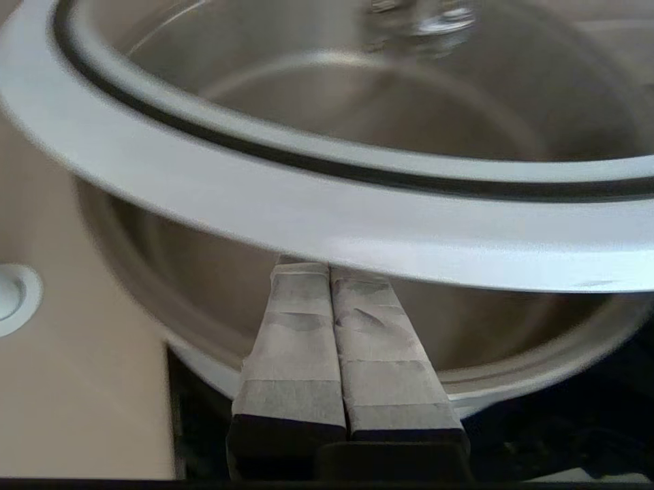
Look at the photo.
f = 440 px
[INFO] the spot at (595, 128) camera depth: 0.28 m.
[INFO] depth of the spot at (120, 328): 0.30 m.
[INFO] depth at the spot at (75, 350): 0.29 m.
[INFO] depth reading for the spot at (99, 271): 0.32 m.
